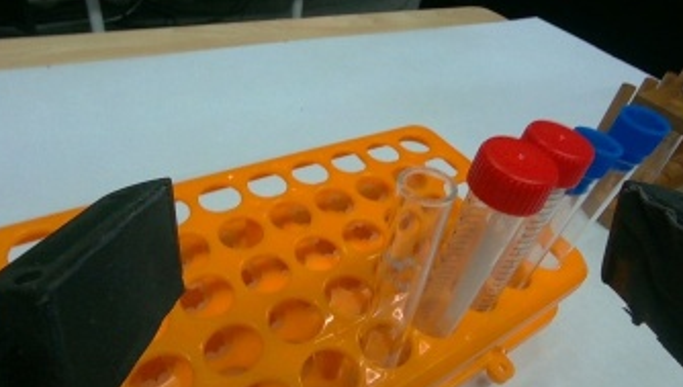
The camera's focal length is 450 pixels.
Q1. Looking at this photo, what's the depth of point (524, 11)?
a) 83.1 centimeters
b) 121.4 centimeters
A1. b)

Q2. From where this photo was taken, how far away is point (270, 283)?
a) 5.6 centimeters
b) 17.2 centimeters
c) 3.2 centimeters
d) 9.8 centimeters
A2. b)

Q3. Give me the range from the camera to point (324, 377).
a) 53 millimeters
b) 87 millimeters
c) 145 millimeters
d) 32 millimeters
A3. c)

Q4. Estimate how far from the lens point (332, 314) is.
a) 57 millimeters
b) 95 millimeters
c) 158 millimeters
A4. c)

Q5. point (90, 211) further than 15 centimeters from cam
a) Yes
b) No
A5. b)

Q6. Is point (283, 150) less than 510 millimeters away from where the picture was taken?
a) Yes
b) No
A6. a)

